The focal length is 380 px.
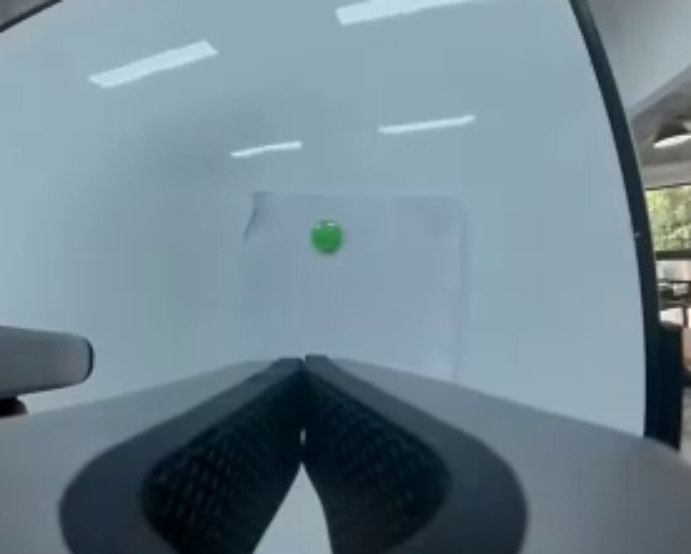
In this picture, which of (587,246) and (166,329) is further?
(166,329)

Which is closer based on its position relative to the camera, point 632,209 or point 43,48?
point 632,209

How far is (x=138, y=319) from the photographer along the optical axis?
0.393m

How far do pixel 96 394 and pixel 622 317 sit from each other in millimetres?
559

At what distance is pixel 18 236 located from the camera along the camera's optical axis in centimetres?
42.6

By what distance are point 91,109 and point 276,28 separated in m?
0.271

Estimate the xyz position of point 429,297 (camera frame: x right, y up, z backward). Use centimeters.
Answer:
(7.4, -1.9, -34.2)

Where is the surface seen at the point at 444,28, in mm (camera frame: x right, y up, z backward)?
(106, 240, -319)

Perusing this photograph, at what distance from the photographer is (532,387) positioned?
1.094 feet

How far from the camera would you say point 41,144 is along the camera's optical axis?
411mm

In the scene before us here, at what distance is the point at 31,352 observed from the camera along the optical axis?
12.7 centimetres

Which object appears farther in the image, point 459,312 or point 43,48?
point 43,48

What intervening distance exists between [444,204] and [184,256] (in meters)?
0.266

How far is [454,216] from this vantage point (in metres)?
0.334

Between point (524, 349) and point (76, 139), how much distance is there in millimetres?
562

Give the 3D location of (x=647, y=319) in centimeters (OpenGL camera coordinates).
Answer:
(27.4, -5.3, -31.2)

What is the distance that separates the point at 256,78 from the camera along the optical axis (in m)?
0.353

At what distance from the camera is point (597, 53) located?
29.8 centimetres

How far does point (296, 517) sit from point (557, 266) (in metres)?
0.339

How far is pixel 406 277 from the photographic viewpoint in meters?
0.344

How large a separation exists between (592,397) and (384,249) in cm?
23.5
